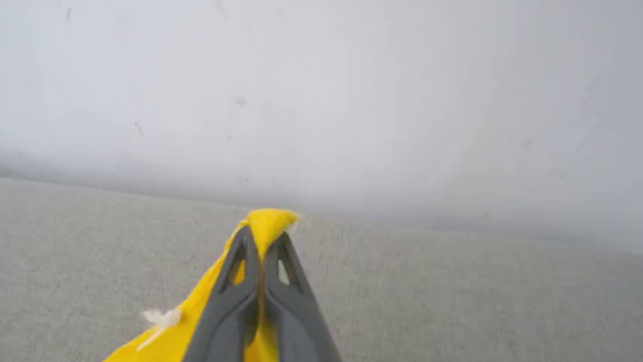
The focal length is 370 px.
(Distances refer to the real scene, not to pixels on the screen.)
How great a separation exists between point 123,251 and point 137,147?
17.8 cm

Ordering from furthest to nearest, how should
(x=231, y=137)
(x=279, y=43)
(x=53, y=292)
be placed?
(x=231, y=137) → (x=279, y=43) → (x=53, y=292)

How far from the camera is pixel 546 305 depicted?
286 millimetres

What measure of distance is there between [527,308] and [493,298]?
23 millimetres

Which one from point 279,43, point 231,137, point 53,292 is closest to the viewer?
point 53,292

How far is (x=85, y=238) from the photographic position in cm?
28.1

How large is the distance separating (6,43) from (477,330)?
0.50 m

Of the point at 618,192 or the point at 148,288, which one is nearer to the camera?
the point at 148,288

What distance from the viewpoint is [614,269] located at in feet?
1.07

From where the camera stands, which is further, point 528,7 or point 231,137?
point 231,137

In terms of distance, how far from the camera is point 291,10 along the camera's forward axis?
27.9 cm

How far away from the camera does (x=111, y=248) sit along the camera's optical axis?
27.5 centimetres

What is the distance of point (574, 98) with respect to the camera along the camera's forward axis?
0.30m

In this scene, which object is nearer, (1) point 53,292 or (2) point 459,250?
(1) point 53,292

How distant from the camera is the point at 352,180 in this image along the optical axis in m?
0.40

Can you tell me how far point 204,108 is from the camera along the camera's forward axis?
0.36 metres

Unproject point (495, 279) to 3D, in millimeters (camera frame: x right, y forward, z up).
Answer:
(130, 298, -75)

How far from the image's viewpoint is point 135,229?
0.29 m

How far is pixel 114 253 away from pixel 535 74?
34.6cm

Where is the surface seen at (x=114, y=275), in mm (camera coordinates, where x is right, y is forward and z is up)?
(-156, 256, -72)

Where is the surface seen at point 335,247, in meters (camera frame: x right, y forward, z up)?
(0.010, 0.304, -0.054)

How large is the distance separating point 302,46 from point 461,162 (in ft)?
0.59

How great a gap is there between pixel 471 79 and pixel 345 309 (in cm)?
19.6
